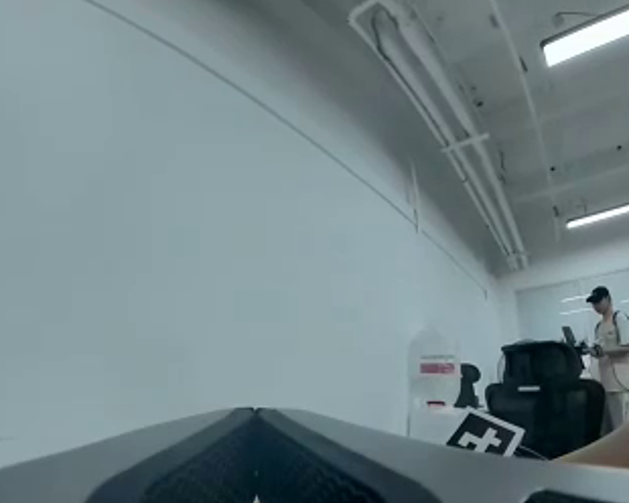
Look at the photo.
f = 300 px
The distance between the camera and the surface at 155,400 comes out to 0.68 m.
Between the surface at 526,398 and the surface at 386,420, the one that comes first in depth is the surface at 526,398.
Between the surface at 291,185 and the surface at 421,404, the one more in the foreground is the surface at 291,185.
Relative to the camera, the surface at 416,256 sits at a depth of 2.28 m.
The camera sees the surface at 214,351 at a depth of 0.85 m.
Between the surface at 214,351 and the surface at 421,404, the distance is 1.40 m.
